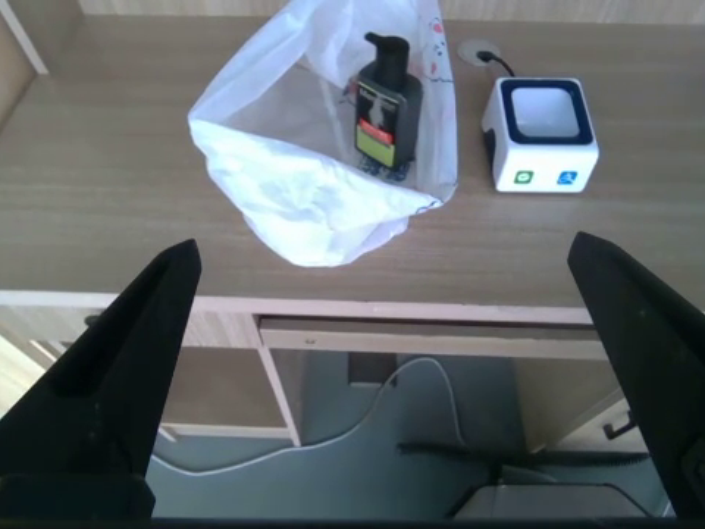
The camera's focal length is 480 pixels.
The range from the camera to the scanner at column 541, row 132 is 19.5 inches.
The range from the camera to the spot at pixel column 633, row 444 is 37.0 inches.
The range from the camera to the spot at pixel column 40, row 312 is 19.3 inches.
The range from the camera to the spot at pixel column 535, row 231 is 19.5 inches.
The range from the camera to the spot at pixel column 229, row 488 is 39.3 inches.
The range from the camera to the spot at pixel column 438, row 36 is 20.0 inches.
